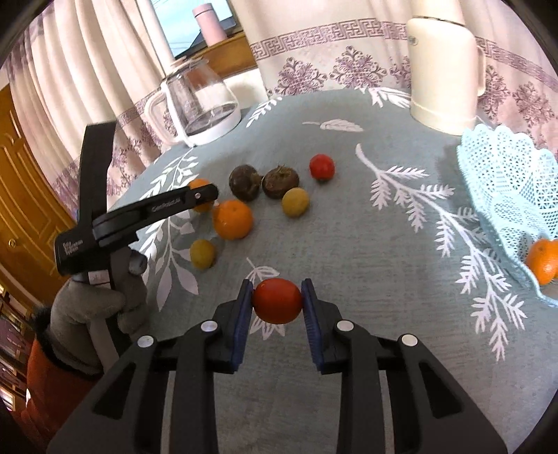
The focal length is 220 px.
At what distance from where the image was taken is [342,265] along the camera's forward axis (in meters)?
0.159

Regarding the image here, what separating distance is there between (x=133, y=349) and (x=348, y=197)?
204mm

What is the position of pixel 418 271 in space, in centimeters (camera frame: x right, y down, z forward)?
(10.6, 3.1, 13.3)

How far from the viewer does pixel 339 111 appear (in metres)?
0.329

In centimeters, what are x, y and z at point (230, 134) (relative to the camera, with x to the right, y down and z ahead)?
(-9.5, -19.6, 40.4)

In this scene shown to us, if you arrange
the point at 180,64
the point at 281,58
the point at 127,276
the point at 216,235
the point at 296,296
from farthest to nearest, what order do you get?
the point at 281,58, the point at 180,64, the point at 216,235, the point at 127,276, the point at 296,296

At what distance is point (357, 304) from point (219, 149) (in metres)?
0.347

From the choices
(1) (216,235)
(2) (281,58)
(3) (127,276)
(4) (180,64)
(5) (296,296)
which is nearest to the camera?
(5) (296,296)

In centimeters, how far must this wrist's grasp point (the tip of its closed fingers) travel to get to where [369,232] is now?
9.4

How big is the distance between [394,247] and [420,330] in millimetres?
70

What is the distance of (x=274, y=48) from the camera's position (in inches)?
15.04

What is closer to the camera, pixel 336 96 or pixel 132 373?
pixel 132 373

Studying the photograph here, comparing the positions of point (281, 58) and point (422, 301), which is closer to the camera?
point (422, 301)

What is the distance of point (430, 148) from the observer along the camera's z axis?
0.208 metres

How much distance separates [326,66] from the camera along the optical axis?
41.4cm

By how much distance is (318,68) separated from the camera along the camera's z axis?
1.397 ft

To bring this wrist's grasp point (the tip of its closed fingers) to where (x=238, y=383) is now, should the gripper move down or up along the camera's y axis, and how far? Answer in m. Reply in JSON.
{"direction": "down", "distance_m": 0.071}

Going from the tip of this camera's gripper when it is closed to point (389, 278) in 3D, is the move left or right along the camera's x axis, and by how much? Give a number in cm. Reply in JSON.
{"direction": "right", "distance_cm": 8.1}

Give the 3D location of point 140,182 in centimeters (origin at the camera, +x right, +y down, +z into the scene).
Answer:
(-30.3, -10.6, 39.9)

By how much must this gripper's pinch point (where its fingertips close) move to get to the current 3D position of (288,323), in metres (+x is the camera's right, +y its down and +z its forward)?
(0.007, 0.030, 0.013)

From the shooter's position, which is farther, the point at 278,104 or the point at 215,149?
the point at 278,104

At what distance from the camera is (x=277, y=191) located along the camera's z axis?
0.727ft

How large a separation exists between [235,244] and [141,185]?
0.329 m

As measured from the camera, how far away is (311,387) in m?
0.108

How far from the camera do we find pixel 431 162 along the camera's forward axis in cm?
19.4

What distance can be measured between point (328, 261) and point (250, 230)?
0.087 m

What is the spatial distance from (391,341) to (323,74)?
578 millimetres
